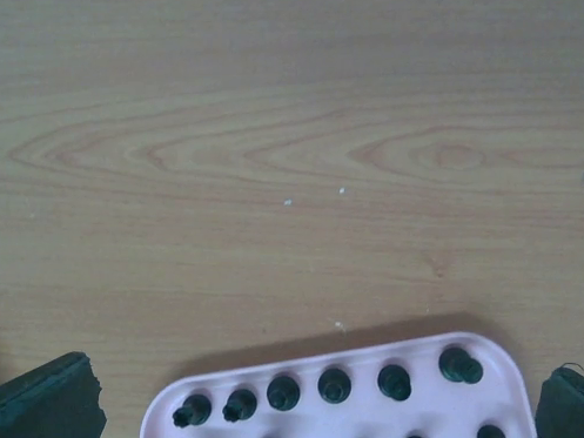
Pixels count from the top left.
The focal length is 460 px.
1. Compute the depth of the spot at column 455, row 193 in camera coordinates.
11.3 in
2. depth check: the spot at column 39, row 139 vs the spot at column 314, row 309, which is farther
The spot at column 39, row 139
3. Give me the depth of the spot at column 494, row 331.
10.5 in
4. Report the depth value at the spot at column 416, row 31.
12.4 in
5. Roughly how far is the spot at column 39, row 139 from the spot at column 314, row 309 in the actual scene?
8.9 in
6. Depth to the spot at column 106, row 308, please.
11.8 in
7. Camera distance of the spot at column 170, row 429?
10.8 in
